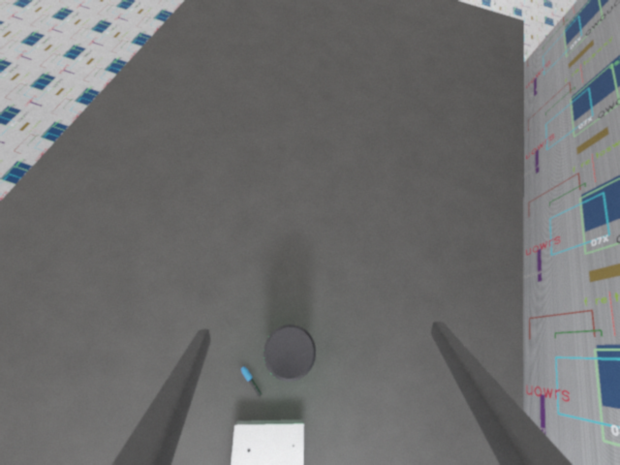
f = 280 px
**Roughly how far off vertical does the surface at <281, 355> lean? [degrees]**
90 degrees

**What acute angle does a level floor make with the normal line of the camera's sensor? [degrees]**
66 degrees

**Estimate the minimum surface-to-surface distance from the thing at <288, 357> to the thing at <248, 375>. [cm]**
3.3 cm

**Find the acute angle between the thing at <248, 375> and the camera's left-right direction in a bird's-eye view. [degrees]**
52 degrees

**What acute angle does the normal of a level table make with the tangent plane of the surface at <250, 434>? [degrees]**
90 degrees

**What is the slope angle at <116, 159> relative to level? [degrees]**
0 degrees

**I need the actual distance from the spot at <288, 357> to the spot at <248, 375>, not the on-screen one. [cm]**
12.2 cm

